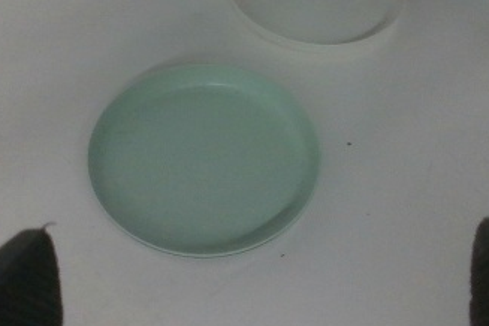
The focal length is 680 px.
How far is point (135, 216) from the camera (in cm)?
51.8
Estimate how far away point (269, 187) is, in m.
0.540
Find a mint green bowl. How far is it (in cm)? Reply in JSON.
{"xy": [204, 144], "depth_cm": 56.5}
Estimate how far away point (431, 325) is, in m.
0.481
